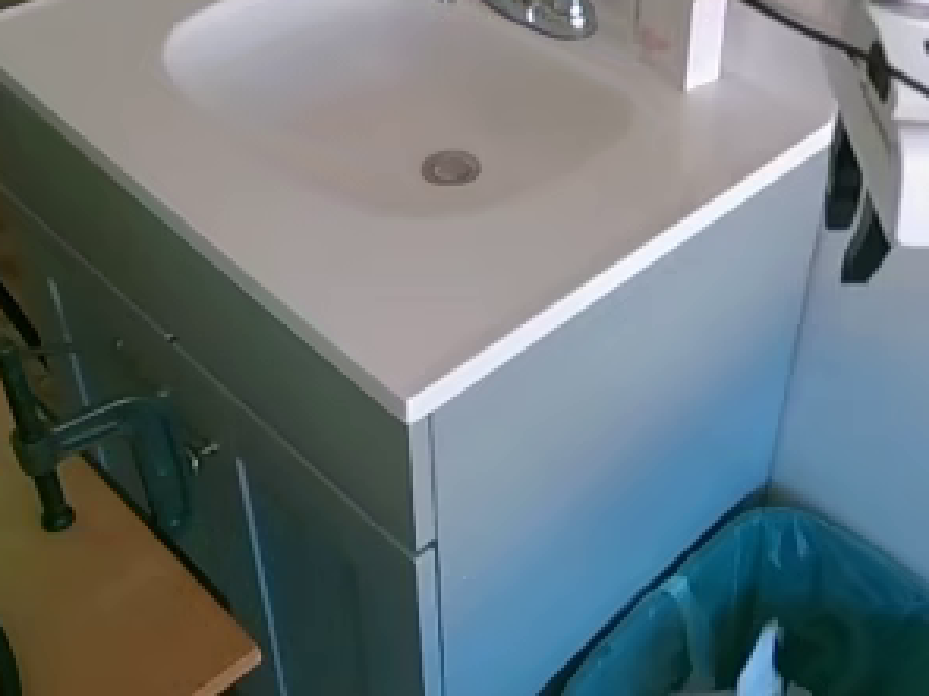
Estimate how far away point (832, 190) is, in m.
0.797
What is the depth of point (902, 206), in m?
0.645
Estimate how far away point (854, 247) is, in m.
0.751
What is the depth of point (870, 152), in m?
0.696
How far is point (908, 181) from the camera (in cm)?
63.6
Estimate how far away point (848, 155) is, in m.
0.779
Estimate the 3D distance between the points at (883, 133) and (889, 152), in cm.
1.5
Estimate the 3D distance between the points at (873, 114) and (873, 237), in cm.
9.1
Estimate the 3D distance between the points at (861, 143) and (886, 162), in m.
0.045
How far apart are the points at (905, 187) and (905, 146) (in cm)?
2.3
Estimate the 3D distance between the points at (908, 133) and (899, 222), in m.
0.052
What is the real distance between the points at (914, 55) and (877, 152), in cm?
7.8
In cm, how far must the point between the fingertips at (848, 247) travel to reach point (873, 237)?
5.6
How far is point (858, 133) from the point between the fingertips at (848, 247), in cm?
10.9
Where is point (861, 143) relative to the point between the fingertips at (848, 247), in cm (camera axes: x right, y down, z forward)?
-1.2, -6.5, -8.8
